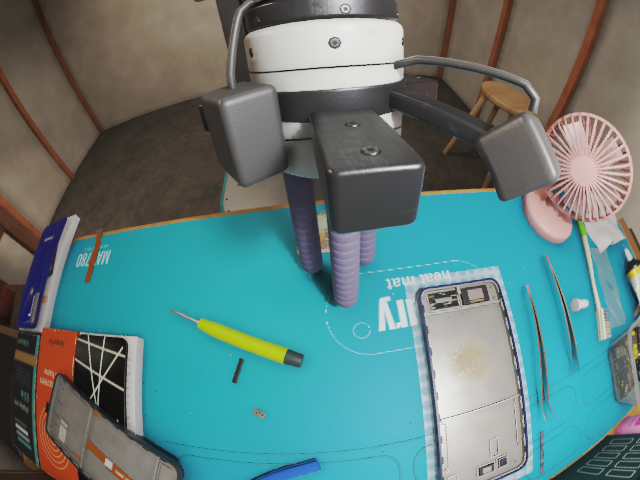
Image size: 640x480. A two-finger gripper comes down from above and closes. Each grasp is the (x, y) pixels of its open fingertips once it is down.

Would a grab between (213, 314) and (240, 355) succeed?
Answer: No

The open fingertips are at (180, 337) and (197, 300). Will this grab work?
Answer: No

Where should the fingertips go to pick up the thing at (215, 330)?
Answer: [[222, 356], [238, 316]]

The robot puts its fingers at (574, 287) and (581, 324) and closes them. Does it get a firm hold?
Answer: Yes

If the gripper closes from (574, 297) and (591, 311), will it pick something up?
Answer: No

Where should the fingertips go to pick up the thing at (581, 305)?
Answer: [[574, 289], [581, 321]]

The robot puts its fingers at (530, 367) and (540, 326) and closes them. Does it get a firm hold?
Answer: No

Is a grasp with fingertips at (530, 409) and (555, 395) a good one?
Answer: No

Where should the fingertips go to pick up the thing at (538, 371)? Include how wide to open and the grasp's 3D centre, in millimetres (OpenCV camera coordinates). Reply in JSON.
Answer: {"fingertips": [[523, 357], [548, 349]], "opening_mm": 31, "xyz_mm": [180, 94, 155]}

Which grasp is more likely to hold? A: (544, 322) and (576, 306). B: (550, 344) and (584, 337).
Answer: B

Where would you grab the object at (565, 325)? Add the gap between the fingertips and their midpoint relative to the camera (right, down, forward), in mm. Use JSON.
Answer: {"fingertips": [[544, 295], [566, 294]], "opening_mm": 34, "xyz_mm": [224, 52, 177]}

